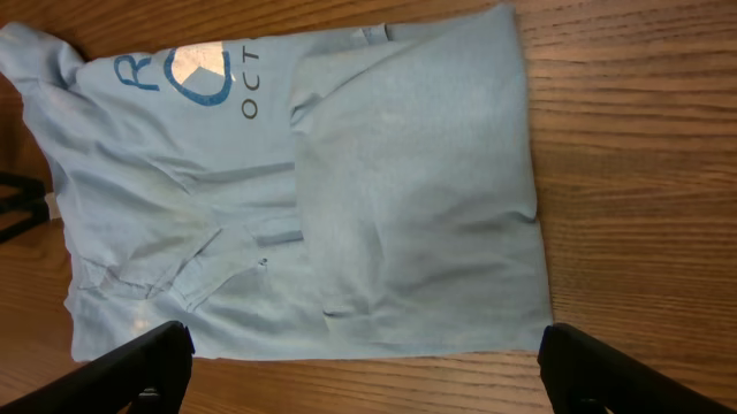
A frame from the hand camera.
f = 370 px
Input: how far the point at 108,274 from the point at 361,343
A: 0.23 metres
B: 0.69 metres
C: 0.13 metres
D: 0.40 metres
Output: A: 0.23 metres
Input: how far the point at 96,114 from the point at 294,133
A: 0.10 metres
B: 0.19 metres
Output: B: 0.19 metres
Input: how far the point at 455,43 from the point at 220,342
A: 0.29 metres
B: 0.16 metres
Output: A: 0.29 metres
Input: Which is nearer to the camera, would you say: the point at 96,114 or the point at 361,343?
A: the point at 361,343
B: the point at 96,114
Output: A: the point at 361,343
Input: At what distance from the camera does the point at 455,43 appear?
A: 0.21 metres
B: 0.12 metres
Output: A: 0.21 metres
